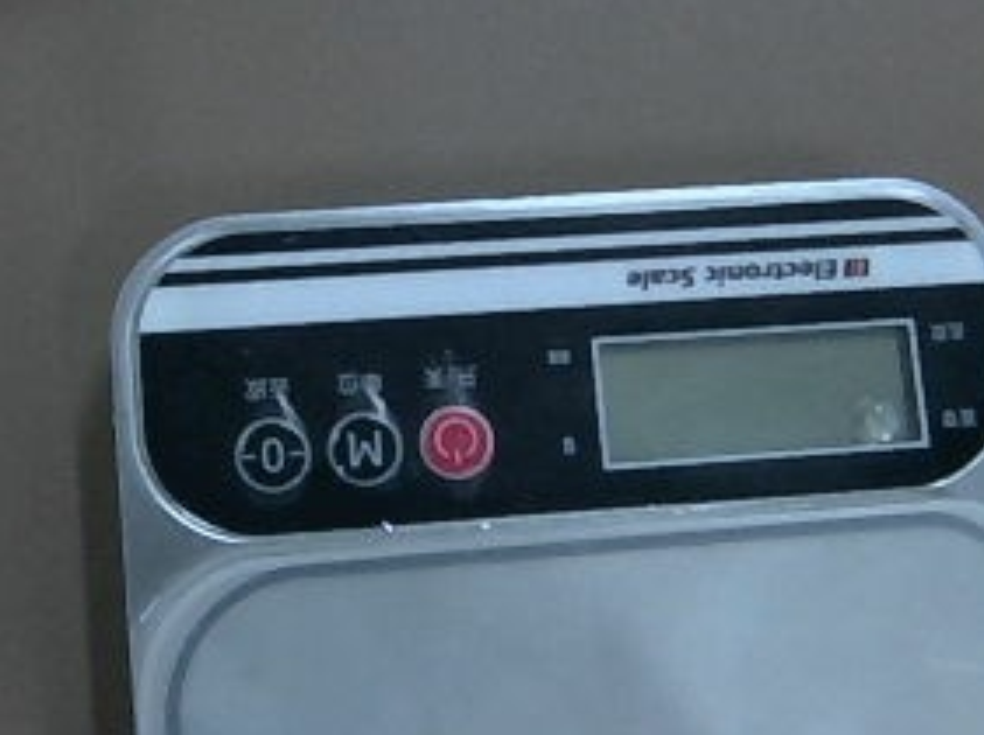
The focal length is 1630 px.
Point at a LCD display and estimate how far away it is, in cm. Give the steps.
Position in the image: (772, 393)
Edge pixels: (600, 404), (915, 381)
Size in the image = √((915 - 600)² + (404 - 381)²) = 316 px
Actual size ≈ 5.2 cm
Depth = focal length × actual size / size in the image = 1630 × 5.2 / 316 = 26.8 cm
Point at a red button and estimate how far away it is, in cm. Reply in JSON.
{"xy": [453, 439], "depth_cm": 25.5}
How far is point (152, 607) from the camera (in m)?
0.247
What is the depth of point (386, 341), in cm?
25.6
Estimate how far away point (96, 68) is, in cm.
27.7
